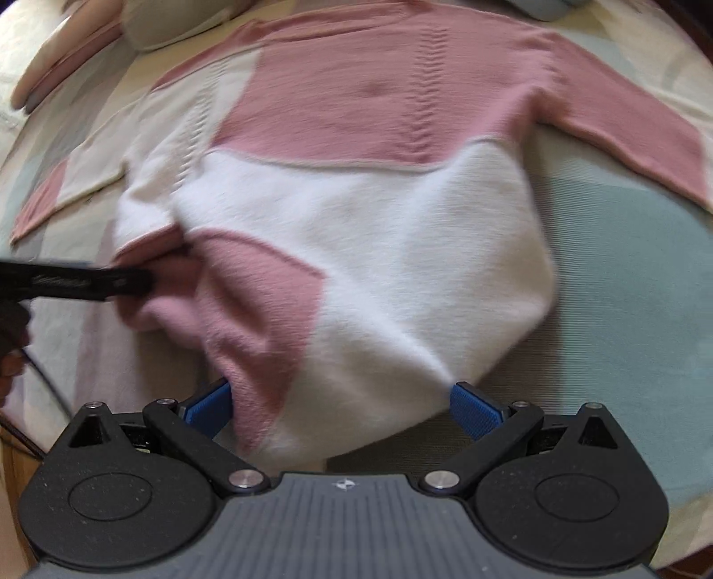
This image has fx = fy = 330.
Prompt: Range to pixel <586, 190> (millimetres)? Digits only.
Response: 180

Prompt: What's the depth of pixel <164, 87> in this frame (millimetres)? Digits only.
Response: 318

Prompt: Which one is less deep in the scene, pixel <312, 148> or pixel <368, 285>?
Response: pixel <368, 285>

Prompt: For pixel <145, 66> and pixel <137, 311>, whose distance to the camera is larger?
Response: pixel <145, 66>

Prompt: Estimate the distance from the camera to pixel <626, 279>. [millimetres] Digits only.
Response: 162

